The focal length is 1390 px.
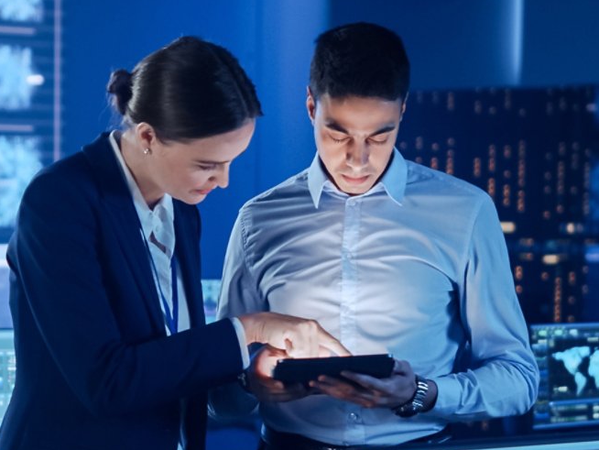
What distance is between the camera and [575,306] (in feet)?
17.9

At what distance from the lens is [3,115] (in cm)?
546

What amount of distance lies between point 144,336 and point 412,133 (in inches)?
149

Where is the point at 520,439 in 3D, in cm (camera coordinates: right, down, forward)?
(29, 28, 181)

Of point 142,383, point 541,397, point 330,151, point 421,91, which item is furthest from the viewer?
point 421,91

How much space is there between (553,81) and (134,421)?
12.0 ft

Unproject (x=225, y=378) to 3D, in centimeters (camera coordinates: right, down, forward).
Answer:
(-12, 25, 221)

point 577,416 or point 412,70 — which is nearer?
point 577,416

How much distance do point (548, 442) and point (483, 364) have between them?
26.0 inches

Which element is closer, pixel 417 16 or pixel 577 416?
pixel 577 416

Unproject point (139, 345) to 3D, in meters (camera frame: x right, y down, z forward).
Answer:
(-0.25, 0.19, 2.15)

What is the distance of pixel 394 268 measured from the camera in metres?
2.50

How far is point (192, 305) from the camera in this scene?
241 centimetres

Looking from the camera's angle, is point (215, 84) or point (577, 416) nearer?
point (215, 84)

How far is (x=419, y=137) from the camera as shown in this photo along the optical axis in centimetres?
586

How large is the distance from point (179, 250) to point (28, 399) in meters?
0.37

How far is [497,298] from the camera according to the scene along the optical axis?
251 centimetres

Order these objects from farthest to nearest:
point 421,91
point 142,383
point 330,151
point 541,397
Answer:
1. point 421,91
2. point 541,397
3. point 330,151
4. point 142,383

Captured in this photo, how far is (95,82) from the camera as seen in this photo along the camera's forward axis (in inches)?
222

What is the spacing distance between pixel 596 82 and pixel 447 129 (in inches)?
26.3

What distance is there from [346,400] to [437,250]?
1.13 feet

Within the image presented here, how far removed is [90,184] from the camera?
225 centimetres

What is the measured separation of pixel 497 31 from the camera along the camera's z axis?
18.9ft
